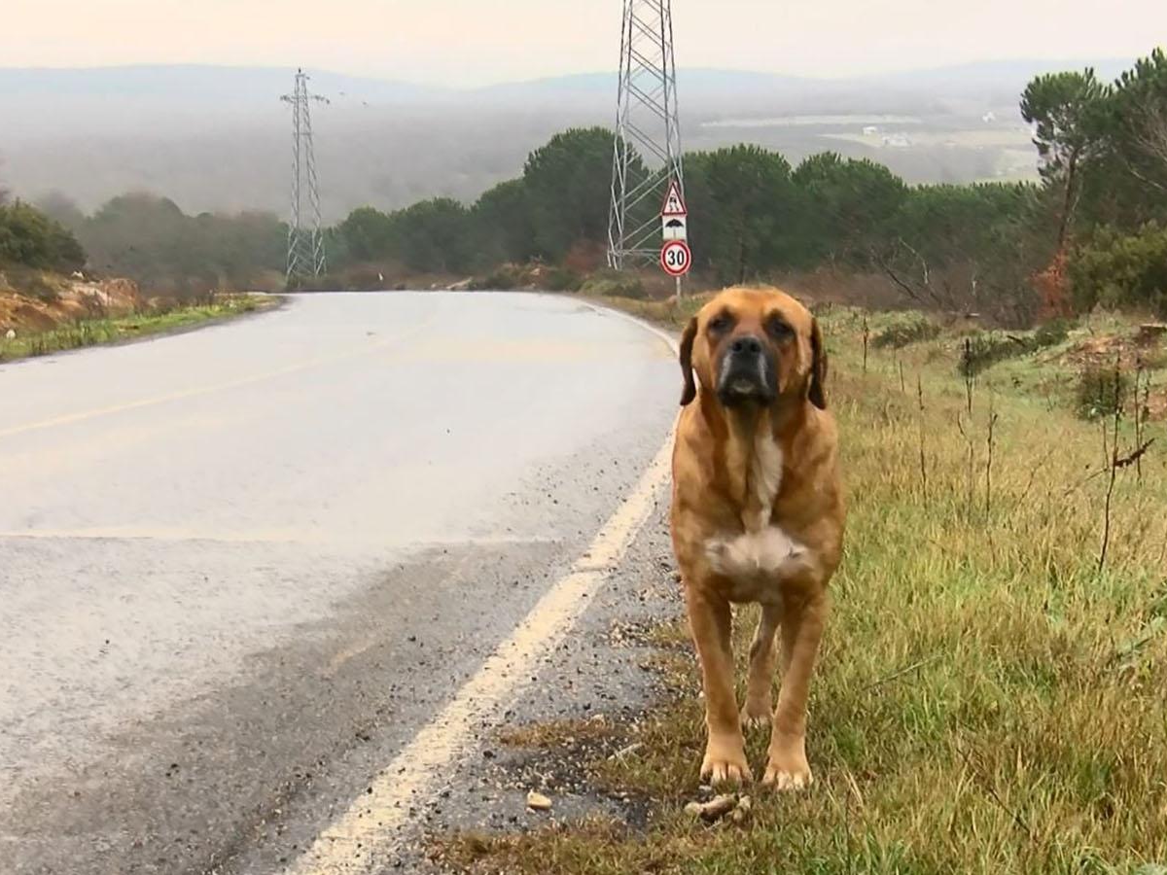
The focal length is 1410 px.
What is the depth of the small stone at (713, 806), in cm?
342.4
